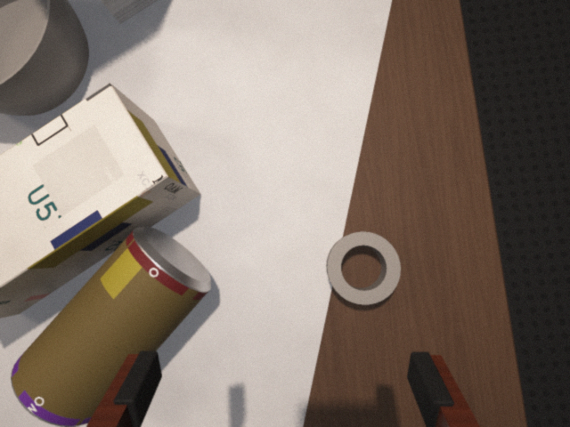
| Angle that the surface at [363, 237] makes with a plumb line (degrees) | 90 |
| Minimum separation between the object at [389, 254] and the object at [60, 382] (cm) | 8.3 |
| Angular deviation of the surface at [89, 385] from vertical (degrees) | 52 |
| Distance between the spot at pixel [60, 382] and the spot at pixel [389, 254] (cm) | 22.2 |
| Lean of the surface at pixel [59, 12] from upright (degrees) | 2 |
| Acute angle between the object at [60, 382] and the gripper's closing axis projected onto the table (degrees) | 49 |
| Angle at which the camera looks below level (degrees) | 82 |
